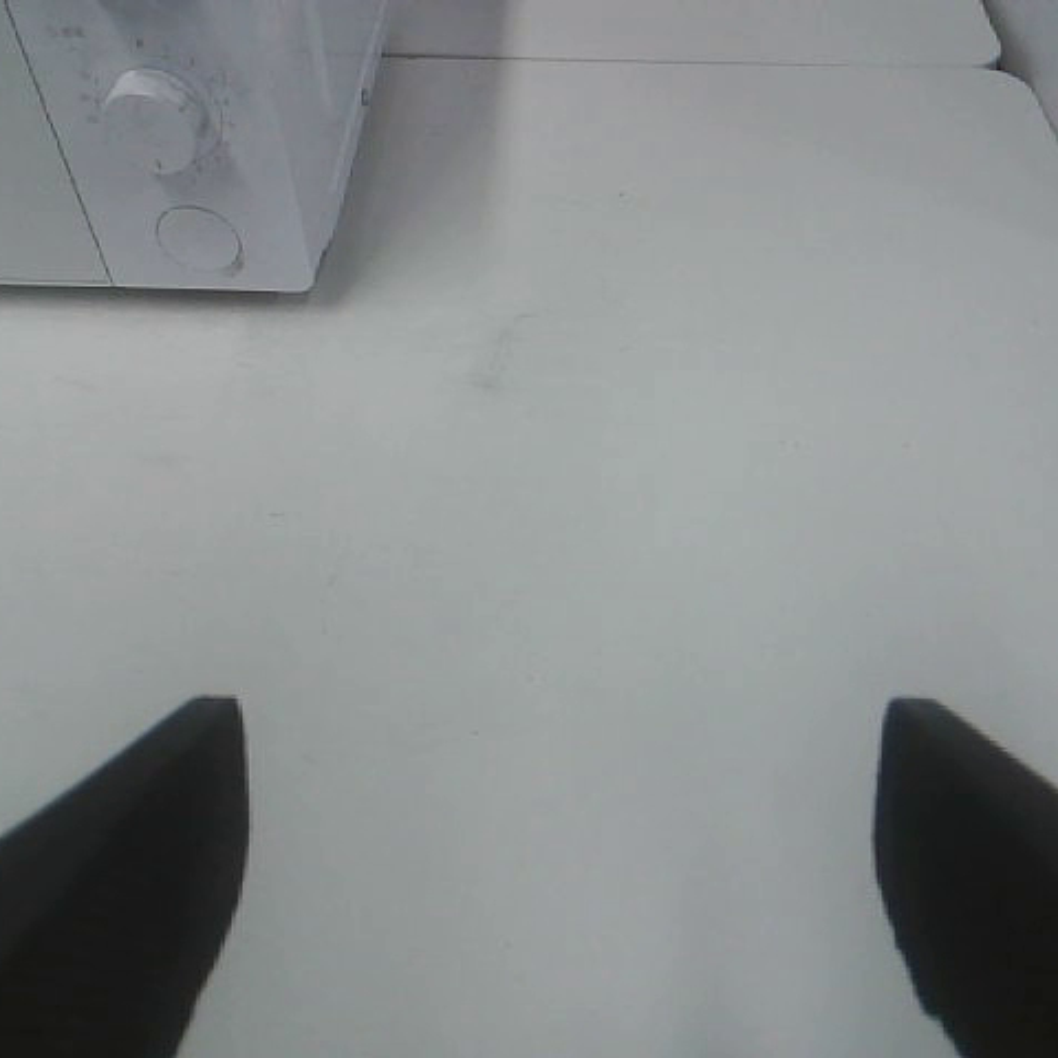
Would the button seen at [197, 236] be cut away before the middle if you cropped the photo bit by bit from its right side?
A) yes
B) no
B) no
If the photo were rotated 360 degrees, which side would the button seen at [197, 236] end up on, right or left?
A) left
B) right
A) left
